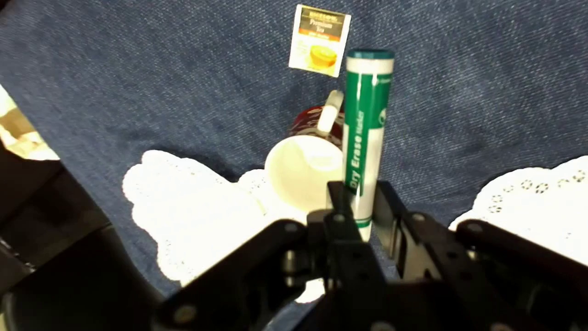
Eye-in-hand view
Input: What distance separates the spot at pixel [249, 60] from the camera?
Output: Estimated at 385 millimetres.
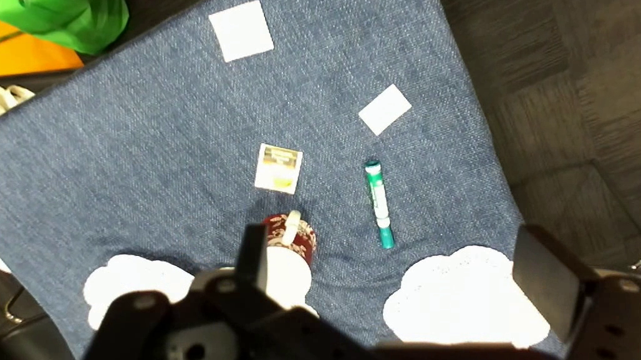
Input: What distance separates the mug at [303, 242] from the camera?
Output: Estimated at 618 millimetres.
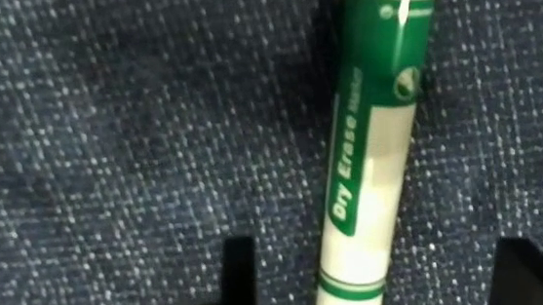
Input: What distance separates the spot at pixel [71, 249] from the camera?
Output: Estimated at 184 millimetres.
